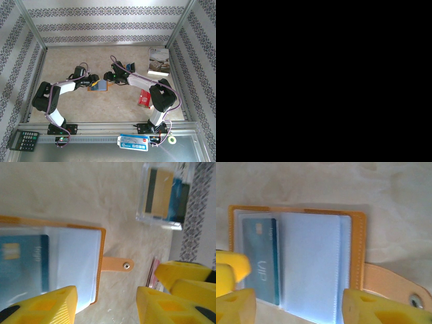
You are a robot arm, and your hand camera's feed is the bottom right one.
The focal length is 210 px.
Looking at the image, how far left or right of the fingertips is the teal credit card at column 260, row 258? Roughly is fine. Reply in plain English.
40 mm left to line up with the teal credit card at column 260, row 258.
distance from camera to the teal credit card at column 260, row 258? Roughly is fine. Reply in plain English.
Looks like 214 mm.
